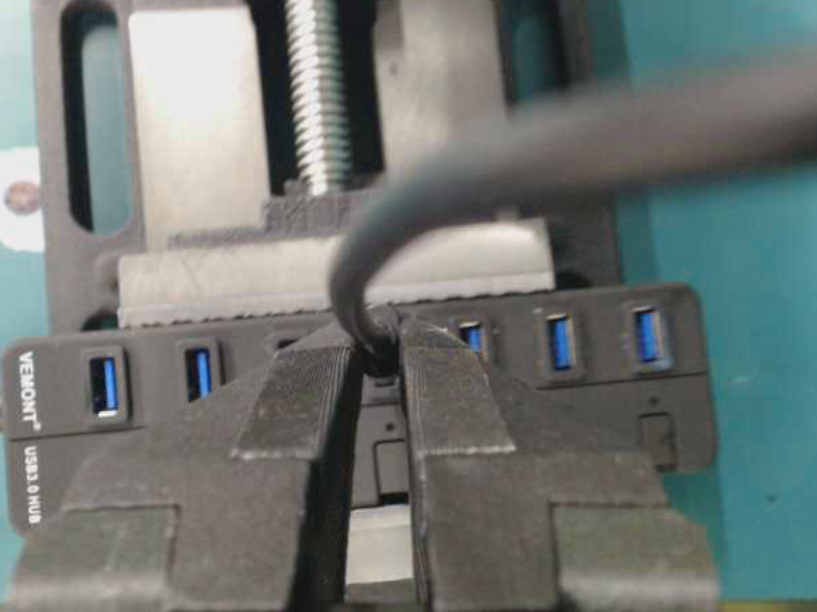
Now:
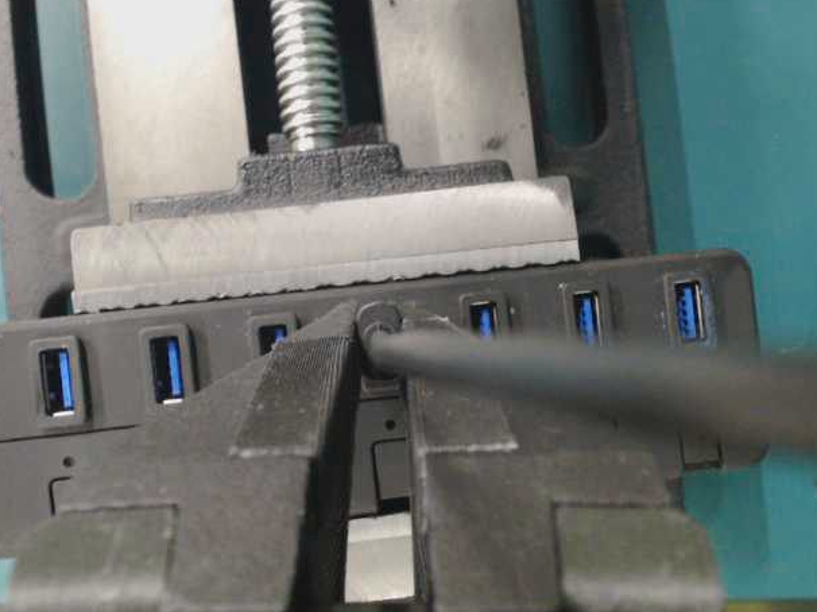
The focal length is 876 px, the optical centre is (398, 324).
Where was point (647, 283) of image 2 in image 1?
[611, 310]
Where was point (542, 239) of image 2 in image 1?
[521, 270]
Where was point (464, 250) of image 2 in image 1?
[454, 279]
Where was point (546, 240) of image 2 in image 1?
[524, 271]
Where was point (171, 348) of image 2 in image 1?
[202, 358]
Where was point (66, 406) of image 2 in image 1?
[110, 407]
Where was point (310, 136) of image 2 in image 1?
[323, 182]
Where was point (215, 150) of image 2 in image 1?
[239, 193]
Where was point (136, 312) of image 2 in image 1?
[173, 327]
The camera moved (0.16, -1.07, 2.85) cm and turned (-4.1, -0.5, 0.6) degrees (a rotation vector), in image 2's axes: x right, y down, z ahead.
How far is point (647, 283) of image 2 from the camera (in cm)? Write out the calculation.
Match in image 1: (611, 310)
Lens distortion: small
Corrected for the turn = (611, 310) rotated by (4.1, 0.5, -0.6) degrees = (619, 245)
Parallax in y = 245 - 283 = -38 px
Pixels from centre = 245 - 324 = -79 px
Depth = (focal length * move down - pixels from centre * move ahead) / parallax = (876 * (-1.07) - (-79) * 2.85) / (-38) = (-937.32 - (-225.15)) / (-38) = -712.17 / (-38) = 18.7 cm
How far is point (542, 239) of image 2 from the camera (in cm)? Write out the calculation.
Match in image 1: (521, 270)
Lens distortion: small
Corrected for the turn = (521, 270) rotated by (4.1, 0.5, -0.6) degrees = (529, 205)
Parallax in y = 205 - 239 = -34 px
Pixels from centre = 205 - 324 = -119 px
Depth = (focal length * move down - pixels from centre * move ahead) / parallax = (876 * (-1.07) - (-119) * 2.85) / (-34) = (-937.32 - (-339.15)) / (-34) = -598.17 / (-34) = 17.6 cm
